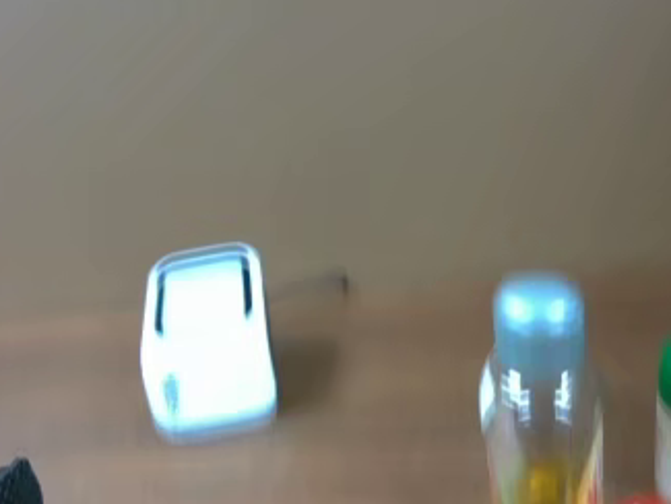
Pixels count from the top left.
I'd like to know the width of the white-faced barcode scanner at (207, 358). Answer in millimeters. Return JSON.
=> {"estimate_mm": 87}
